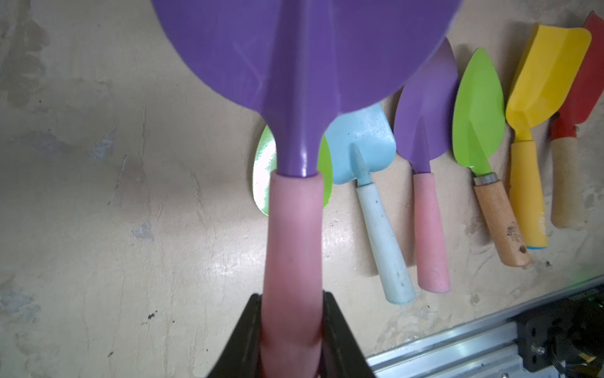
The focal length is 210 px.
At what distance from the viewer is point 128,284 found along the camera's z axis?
0.177 m

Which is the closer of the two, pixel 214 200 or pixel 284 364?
pixel 284 364

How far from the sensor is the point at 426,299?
0.231 metres

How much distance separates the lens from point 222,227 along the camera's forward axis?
0.185 meters

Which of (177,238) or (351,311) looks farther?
(351,311)

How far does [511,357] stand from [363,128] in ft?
1.073

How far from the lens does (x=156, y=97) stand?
165mm

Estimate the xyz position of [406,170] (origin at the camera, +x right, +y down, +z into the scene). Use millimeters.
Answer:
(113, -12, 209)

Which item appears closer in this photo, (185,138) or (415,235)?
(185,138)

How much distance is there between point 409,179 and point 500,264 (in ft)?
0.515

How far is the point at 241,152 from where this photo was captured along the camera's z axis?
18.1 cm

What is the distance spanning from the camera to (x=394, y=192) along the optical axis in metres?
0.209

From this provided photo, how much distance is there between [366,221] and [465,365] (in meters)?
0.224

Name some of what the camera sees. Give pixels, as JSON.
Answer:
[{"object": "purple-bladed shovel", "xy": [304, 82]}]

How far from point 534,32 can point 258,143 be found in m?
0.271

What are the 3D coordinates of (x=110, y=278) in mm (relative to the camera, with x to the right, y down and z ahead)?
(-149, 73, 174)

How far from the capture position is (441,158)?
0.215m

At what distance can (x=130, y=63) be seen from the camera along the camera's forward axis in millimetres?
159
